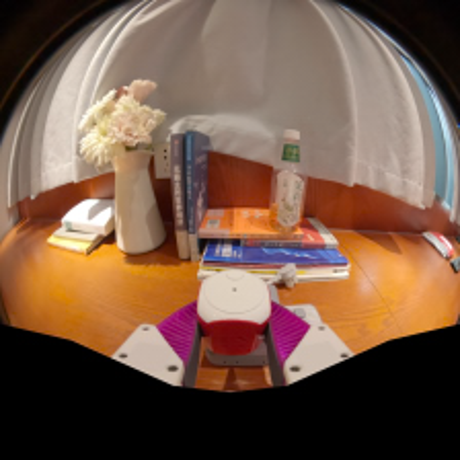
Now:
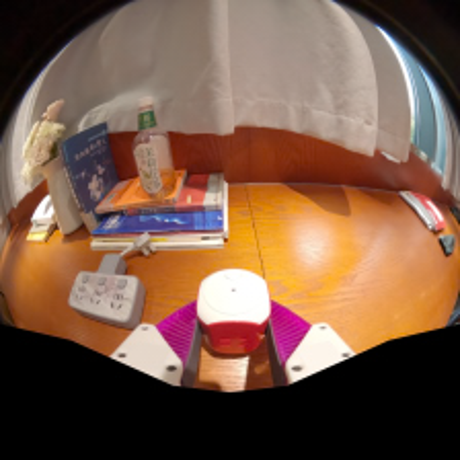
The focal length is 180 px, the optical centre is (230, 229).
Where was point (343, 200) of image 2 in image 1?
[394, 243]
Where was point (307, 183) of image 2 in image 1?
[368, 231]
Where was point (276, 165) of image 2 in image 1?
[352, 214]
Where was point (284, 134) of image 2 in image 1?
[361, 189]
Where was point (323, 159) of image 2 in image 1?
[380, 210]
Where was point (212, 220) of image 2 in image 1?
[336, 257]
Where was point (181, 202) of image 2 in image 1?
[305, 239]
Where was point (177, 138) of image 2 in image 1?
hidden
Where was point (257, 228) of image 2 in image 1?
[360, 264]
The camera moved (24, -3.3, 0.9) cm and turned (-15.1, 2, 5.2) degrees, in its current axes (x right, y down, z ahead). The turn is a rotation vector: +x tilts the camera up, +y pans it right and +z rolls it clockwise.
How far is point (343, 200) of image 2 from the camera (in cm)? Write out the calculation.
Match in image 1: (394, 243)
Lens distortion: too large to triangulate
Depth by eye ≈ 41.7 cm
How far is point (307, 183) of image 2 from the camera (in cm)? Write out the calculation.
Match in image 1: (368, 231)
Lens distortion: too large to triangulate
Depth by eye ≈ 48.1 cm
